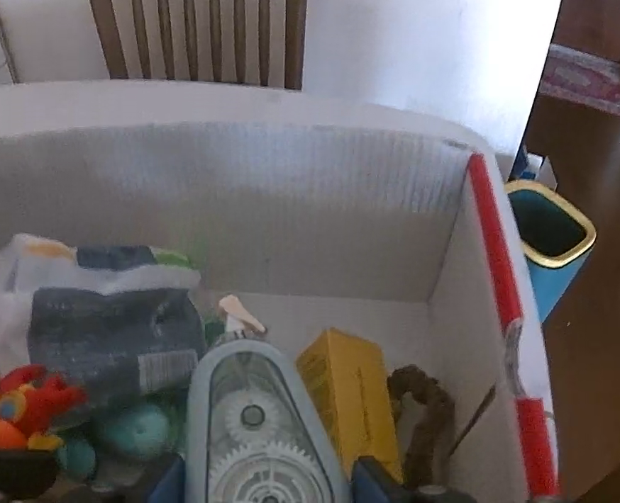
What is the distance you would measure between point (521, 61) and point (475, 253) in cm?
106.6

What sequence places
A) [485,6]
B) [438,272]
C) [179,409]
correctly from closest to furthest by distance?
1. [179,409]
2. [438,272]
3. [485,6]

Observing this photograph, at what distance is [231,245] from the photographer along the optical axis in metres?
0.277

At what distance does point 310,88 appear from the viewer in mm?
1217

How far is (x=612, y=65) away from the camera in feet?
8.023

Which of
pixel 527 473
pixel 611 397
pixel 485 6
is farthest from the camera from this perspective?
pixel 611 397

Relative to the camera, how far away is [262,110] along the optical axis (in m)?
0.444

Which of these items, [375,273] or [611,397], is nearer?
[375,273]

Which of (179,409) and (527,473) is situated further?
(179,409)

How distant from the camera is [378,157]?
0.234m

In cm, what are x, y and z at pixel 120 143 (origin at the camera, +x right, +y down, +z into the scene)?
(-8.7, -5.3, 23.4)

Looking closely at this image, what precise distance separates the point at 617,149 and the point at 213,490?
2.277 meters

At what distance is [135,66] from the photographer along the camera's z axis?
1.104 metres

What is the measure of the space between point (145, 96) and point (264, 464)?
41.4 cm

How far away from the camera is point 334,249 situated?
0.901 feet

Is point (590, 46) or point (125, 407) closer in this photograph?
point (125, 407)

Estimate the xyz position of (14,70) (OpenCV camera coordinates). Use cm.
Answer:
(-76.2, -51.8, 119.5)

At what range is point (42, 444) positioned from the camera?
0.469ft

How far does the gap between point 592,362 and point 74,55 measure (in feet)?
4.917

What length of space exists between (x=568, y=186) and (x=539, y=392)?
5.787 ft

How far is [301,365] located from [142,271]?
0.086 meters

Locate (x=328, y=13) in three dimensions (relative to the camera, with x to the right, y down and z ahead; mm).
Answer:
(48, -524, 1076)

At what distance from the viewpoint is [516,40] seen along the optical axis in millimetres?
1050
